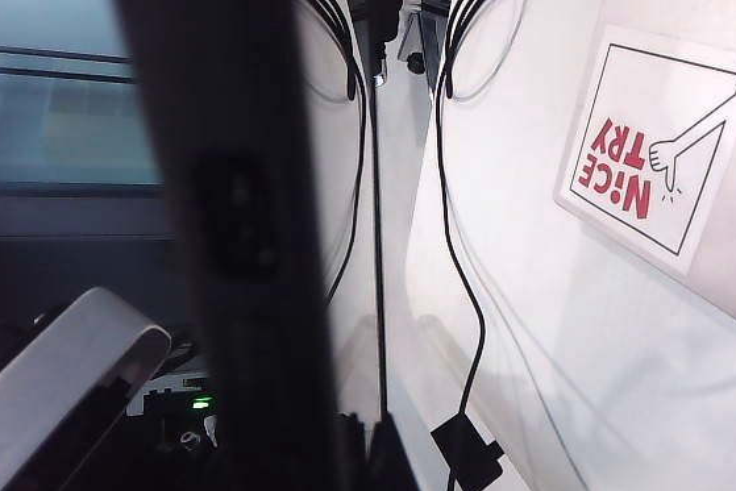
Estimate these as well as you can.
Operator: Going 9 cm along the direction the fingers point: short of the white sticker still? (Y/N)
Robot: Y
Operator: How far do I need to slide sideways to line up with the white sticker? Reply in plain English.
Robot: The left/right displacement of the white sticker relative to the tool tip is 11.6 cm to the right.
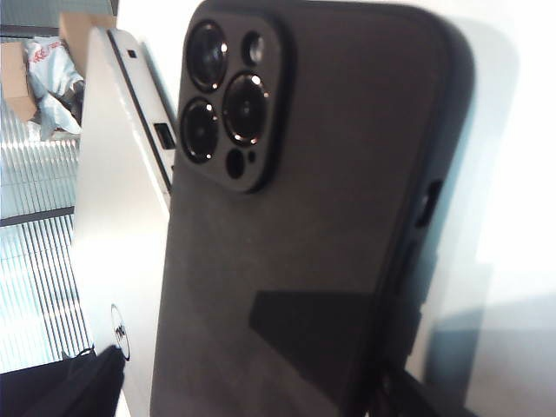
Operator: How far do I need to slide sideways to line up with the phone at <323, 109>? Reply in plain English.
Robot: The left/right displacement of the phone at <323, 109> relative to the tool tip is 1.7 cm to the right.
